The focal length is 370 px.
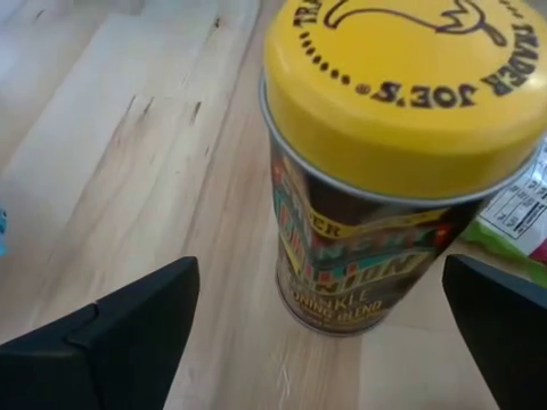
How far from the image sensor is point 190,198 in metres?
0.171

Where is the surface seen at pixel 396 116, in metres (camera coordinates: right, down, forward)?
(0.016, -0.012, 0.047)

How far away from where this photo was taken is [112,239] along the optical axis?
161 millimetres

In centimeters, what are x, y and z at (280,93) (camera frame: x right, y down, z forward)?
(0.1, -1.7, 5.6)

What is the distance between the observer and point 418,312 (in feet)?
0.458

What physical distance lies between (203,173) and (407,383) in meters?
0.123

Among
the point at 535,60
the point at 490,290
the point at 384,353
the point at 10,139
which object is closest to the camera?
the point at 535,60

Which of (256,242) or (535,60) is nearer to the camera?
(535,60)

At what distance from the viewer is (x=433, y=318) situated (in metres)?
0.138

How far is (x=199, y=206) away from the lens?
0.552 ft

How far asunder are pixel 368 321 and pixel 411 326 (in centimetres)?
2.3

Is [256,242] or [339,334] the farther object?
[256,242]

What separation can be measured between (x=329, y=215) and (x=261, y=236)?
95mm

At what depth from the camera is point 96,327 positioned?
0.065 meters

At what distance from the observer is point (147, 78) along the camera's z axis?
0.214m

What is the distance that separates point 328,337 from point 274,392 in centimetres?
2.7

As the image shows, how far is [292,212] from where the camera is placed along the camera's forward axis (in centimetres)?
7.8
